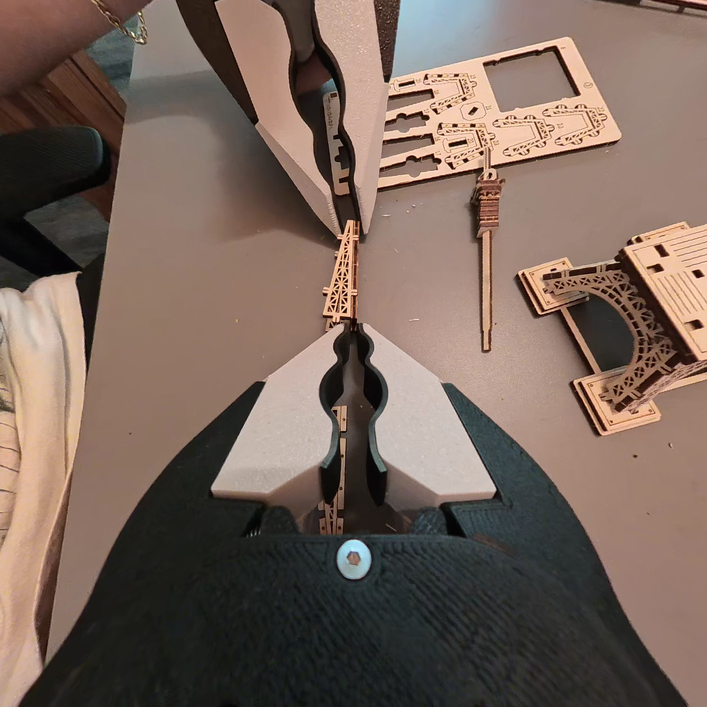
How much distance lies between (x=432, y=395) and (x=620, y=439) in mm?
102

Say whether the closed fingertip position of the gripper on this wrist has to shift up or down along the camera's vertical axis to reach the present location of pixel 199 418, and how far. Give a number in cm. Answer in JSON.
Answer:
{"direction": "down", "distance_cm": 4.8}

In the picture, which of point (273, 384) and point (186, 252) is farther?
point (186, 252)

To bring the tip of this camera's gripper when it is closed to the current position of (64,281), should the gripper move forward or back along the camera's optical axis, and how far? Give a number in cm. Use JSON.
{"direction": "forward", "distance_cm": 12.2}

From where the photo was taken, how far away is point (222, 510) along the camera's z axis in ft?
0.20

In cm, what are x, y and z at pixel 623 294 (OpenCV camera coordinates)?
(10.8, -2.4, 11.8)

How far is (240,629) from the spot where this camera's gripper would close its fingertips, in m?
0.12

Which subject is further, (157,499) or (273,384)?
(273,384)

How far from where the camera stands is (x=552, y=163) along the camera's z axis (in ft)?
0.56

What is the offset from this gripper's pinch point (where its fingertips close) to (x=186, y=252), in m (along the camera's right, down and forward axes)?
(-0.105, -0.049, 0.034)

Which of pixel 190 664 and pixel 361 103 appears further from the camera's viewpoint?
pixel 361 103

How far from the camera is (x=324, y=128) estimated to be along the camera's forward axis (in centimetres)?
20.2

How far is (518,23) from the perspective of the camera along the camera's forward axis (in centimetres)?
20.6

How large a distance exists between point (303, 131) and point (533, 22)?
0.20 m

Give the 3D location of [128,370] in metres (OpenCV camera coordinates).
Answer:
(-0.127, 0.010, 0.168)

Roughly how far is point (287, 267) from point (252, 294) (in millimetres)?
26

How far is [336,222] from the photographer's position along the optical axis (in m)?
0.16

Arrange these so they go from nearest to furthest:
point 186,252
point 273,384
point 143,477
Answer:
point 273,384, point 143,477, point 186,252

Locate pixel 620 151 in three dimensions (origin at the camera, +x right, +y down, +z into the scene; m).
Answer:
(0.151, -0.114, 0.168)

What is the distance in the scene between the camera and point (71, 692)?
1.48 inches

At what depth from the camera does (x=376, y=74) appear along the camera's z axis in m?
0.13

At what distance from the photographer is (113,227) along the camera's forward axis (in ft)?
0.66

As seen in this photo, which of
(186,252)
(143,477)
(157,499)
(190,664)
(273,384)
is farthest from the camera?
(186,252)

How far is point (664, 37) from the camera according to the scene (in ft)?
0.61

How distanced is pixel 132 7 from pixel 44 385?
0.845 feet

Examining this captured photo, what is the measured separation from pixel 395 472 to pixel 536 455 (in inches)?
3.78

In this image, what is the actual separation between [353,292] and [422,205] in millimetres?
78
